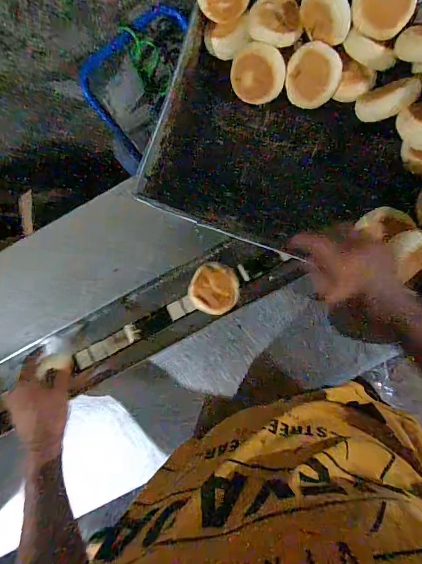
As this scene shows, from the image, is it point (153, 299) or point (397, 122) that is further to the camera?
point (153, 299)

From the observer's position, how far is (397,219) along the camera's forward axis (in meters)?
0.480

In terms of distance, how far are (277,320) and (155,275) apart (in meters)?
0.214

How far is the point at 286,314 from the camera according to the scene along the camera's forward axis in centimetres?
55.9

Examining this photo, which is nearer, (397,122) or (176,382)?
(397,122)

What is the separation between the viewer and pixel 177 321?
598 millimetres

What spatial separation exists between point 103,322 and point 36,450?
0.716ft

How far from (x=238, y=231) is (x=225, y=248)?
34 millimetres

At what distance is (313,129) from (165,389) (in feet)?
1.524

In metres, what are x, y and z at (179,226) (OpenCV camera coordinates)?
(-0.051, -0.089, 0.581)

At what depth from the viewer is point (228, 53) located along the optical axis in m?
0.530

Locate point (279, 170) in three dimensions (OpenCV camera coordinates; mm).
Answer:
(107, -174, 553)

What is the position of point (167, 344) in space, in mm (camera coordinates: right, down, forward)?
(-70, 101, 595)

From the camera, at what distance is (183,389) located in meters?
0.576

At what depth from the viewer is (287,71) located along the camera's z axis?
527mm

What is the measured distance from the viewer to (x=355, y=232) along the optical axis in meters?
0.519

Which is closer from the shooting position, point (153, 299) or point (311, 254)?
point (311, 254)

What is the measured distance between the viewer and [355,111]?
51.2cm

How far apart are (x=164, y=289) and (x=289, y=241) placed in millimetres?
218

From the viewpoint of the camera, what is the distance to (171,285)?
60.0 cm

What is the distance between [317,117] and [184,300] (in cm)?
35.4
